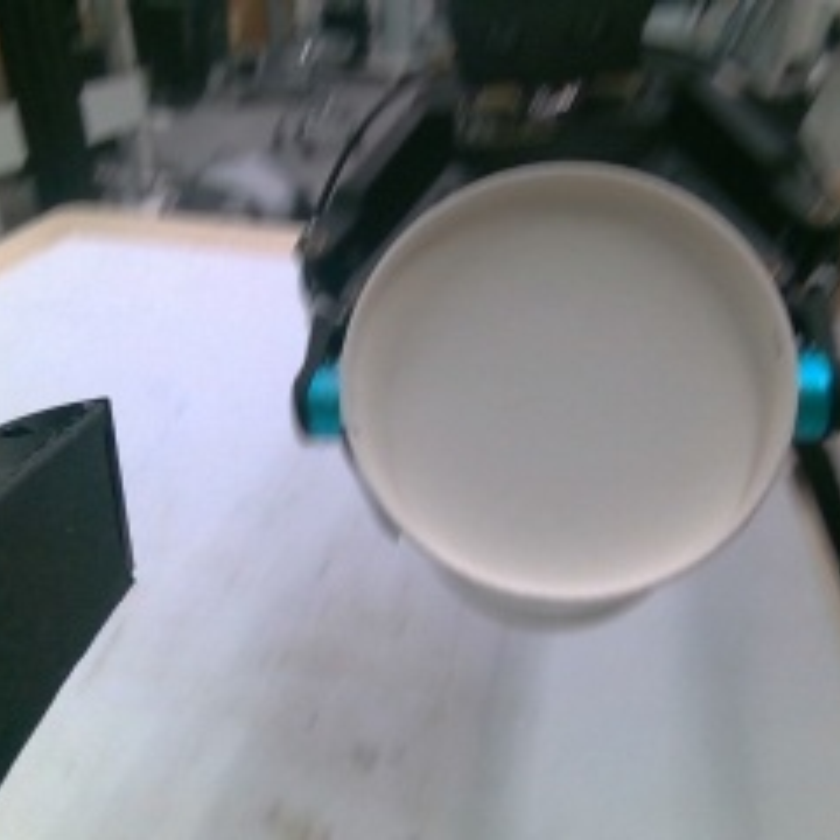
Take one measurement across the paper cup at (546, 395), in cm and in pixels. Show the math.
Physical size ≈ 8.1 cm
Edges: (373, 491), (765, 274)
Size in the image = √((765 - 373)² + (491 - 274)²) = 448 px
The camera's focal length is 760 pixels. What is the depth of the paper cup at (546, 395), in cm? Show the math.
Depth = focal length × physical size / size in the image = 760 × 8.1 / 448 = 13.7 cm
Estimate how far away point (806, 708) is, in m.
0.257
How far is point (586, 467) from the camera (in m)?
0.138
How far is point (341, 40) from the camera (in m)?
4.133
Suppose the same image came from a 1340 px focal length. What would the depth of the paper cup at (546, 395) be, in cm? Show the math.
Depth = focal length × physical size / size in the image = 1340 × 8.1 / 448 = 24.2 cm
